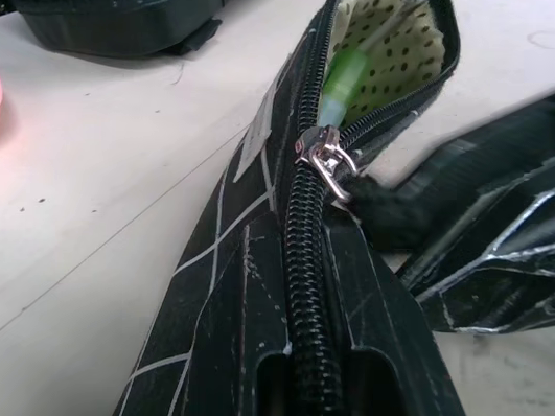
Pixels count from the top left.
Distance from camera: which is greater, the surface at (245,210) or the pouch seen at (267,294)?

I think the surface at (245,210).

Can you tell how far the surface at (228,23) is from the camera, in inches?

It's about 17.0 inches away.

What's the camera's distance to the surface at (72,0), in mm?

Depth: 335 millimetres.

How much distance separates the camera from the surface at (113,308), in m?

Looks like 0.178 metres.

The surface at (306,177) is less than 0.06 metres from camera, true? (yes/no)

no

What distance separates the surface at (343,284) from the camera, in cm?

The camera is 6.5 centimetres from the surface at (343,284).

